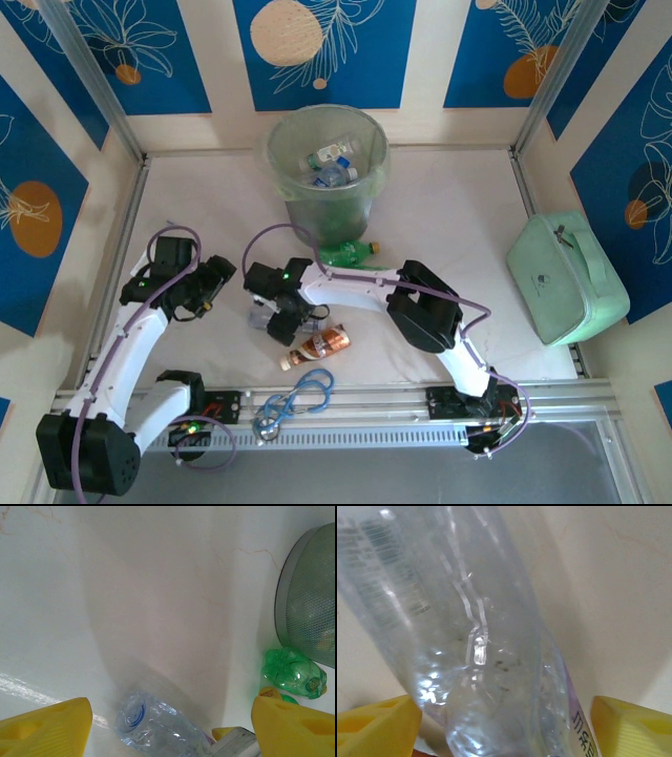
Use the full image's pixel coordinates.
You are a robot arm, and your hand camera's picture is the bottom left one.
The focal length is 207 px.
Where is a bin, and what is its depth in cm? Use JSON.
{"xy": [309, 610], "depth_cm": 26.2}
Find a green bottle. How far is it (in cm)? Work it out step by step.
Pixel: (293, 673)
Edges: (285, 690), (304, 655)
Span in pixels = sqrt((304 - 285)**2 + (690 - 655)**2) = 40 px
Physical span ~ 5.7 cm
Depth = focal length * physical span / span in pixels = 207 * 5.7 / 40 = 29.5 cm
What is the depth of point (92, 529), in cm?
16.4
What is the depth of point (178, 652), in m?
0.235
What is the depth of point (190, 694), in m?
0.259
